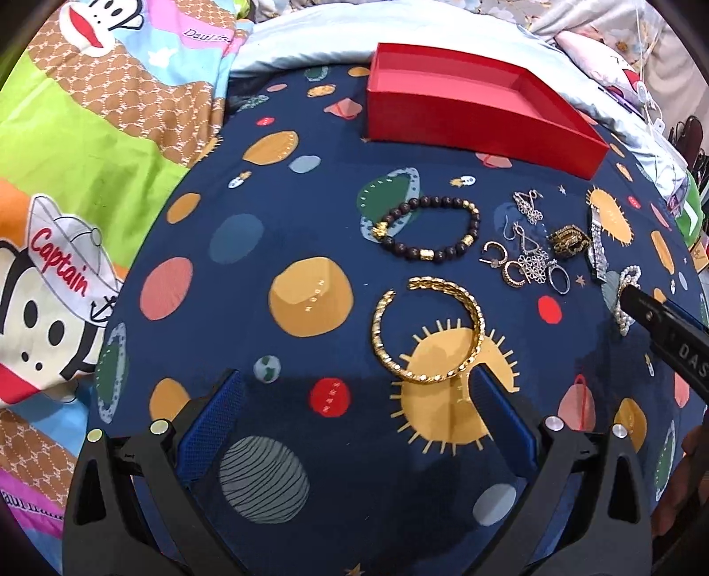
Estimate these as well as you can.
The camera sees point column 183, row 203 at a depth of 19.5 centimetres.
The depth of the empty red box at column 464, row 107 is 16.7 centimetres.
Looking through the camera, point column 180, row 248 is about 17.2 centimetres away.
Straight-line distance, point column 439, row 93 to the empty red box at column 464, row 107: 14.6 centimetres.
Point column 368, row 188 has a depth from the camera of 18.5 centimetres.
